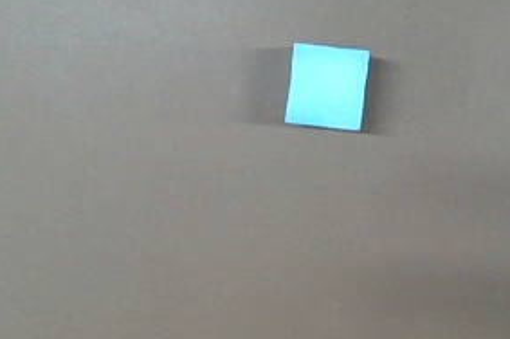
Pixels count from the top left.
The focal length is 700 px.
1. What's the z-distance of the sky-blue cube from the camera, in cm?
53.8cm
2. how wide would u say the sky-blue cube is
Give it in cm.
5.7cm
